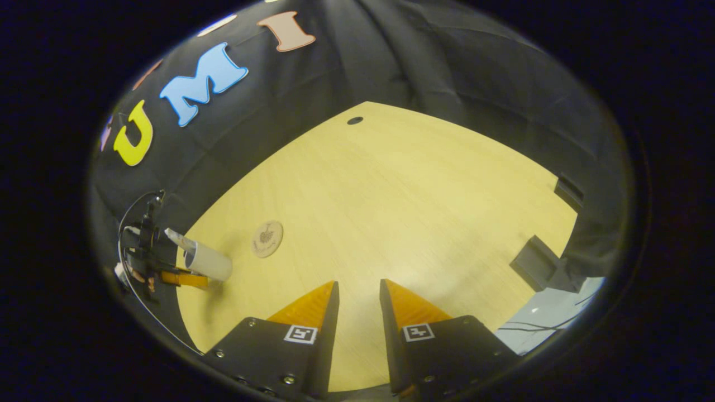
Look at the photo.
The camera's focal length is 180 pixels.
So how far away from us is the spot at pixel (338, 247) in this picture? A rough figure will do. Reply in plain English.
Maybe 283mm.
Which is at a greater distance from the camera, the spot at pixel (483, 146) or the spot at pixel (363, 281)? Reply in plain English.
That would be the spot at pixel (483, 146).
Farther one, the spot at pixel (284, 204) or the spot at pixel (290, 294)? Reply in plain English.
That would be the spot at pixel (284, 204).
